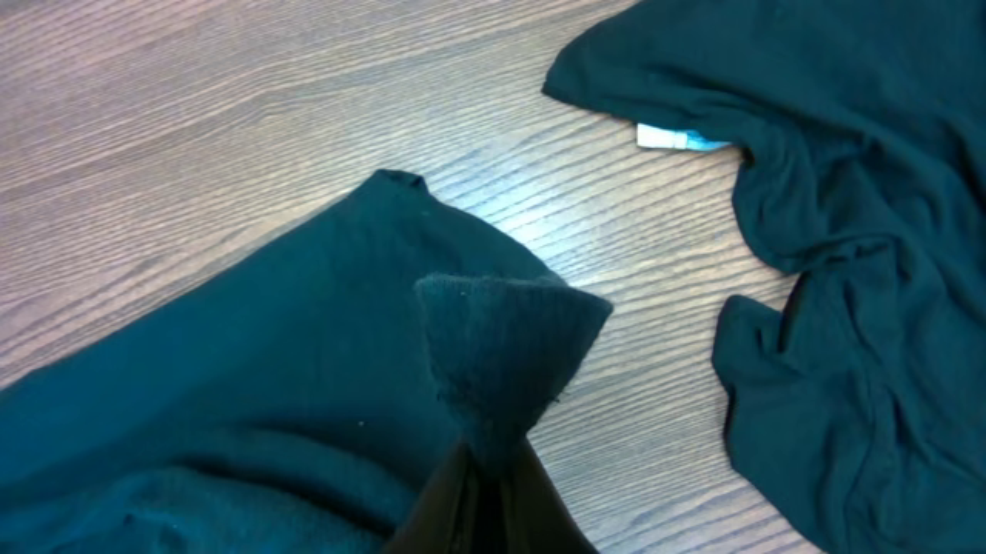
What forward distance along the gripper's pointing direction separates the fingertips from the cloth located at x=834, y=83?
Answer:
28.9 cm
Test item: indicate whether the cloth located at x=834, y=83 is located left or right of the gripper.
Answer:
right
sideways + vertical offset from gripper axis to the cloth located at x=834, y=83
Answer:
right 23.2 cm / up 5.0 cm
